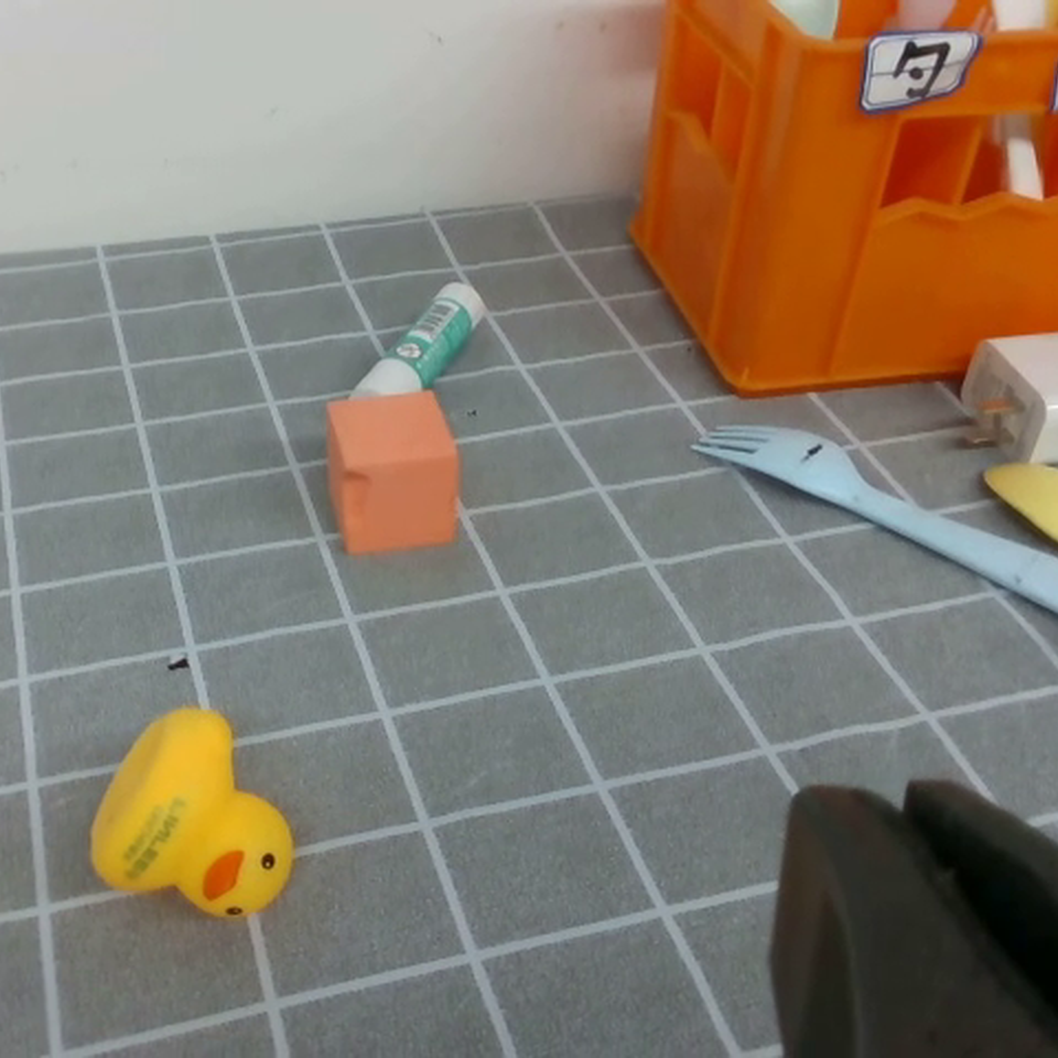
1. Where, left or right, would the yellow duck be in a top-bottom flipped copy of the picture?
Left.
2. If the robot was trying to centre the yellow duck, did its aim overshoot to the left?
No.
